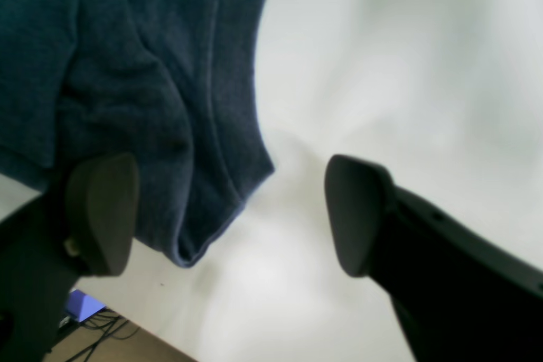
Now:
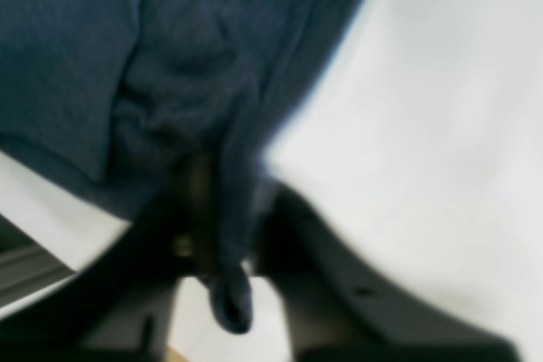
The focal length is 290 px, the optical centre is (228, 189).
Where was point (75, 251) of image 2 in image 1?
hidden
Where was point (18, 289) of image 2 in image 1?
out of view
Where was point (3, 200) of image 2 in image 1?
out of view
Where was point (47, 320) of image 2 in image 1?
on the gripper
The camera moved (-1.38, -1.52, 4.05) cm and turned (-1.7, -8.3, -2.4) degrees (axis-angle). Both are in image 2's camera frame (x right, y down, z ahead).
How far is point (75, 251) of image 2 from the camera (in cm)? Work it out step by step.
In image 1: hidden, so can't triangulate
Estimated depth ≈ 18.1 cm
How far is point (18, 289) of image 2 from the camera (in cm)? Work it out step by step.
In image 1: out of view, so can't triangulate
Estimated depth ≈ 22.9 cm
